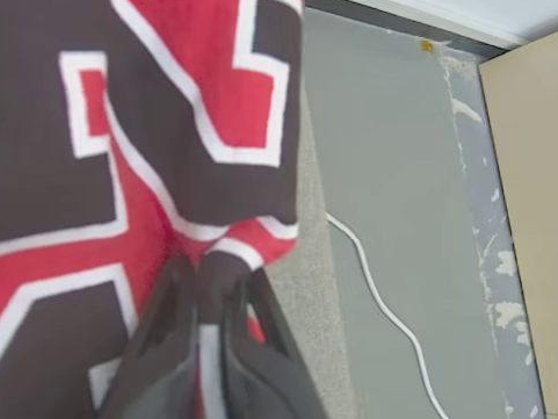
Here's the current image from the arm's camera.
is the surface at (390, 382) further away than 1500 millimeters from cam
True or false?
False
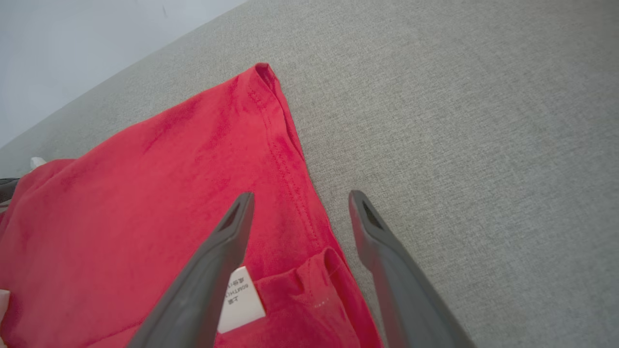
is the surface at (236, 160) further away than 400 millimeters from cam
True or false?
False
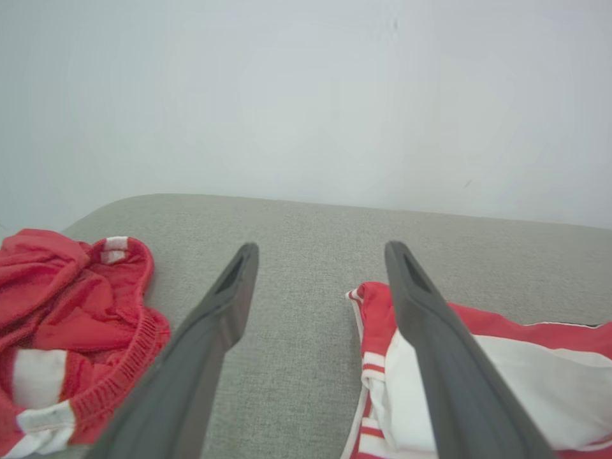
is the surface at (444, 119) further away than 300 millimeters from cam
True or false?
True
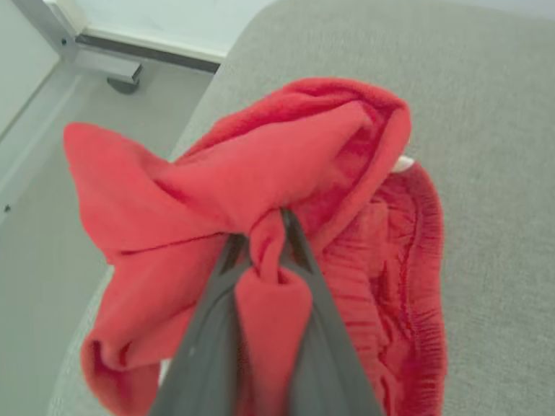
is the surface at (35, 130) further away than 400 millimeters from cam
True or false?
True
